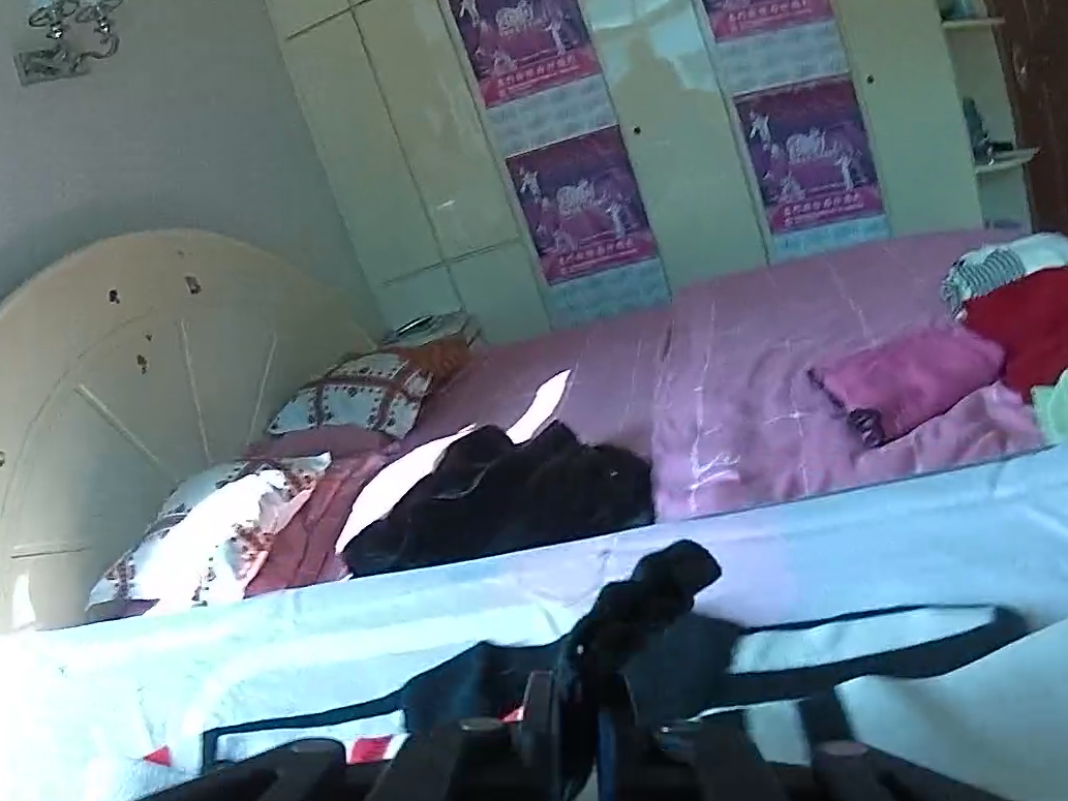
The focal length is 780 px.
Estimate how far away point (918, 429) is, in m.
0.934
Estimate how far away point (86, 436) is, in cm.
127.0
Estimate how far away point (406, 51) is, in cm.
212.3
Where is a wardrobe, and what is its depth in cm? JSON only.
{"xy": [650, 66], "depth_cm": 208.9}
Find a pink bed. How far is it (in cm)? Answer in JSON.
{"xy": [754, 366], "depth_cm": 123.1}
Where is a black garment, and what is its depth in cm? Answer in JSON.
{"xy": [505, 489], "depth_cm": 96.1}
